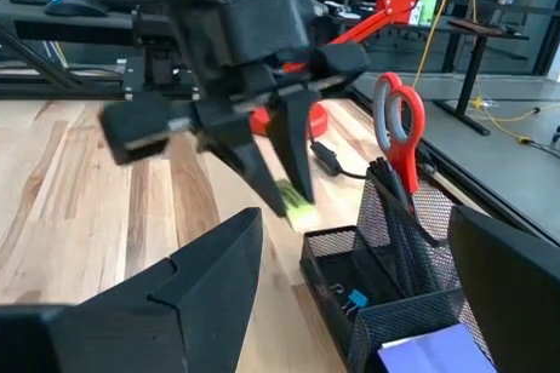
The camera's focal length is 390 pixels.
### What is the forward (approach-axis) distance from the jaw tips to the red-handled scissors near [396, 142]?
roughly 23.4 centimeters

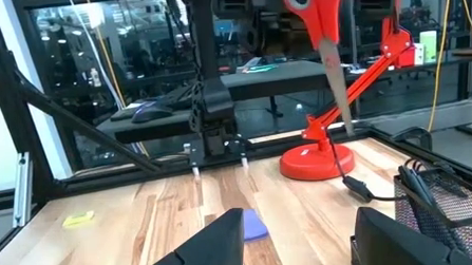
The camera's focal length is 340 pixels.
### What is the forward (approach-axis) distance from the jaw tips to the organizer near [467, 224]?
roughly 14.2 centimeters

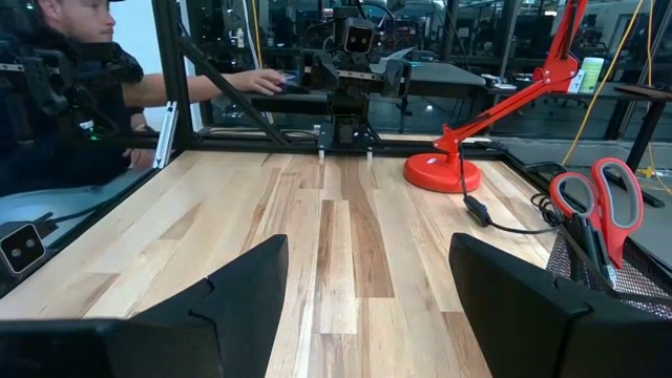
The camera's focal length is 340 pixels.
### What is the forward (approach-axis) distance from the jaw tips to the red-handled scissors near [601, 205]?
roughly 19.3 centimeters

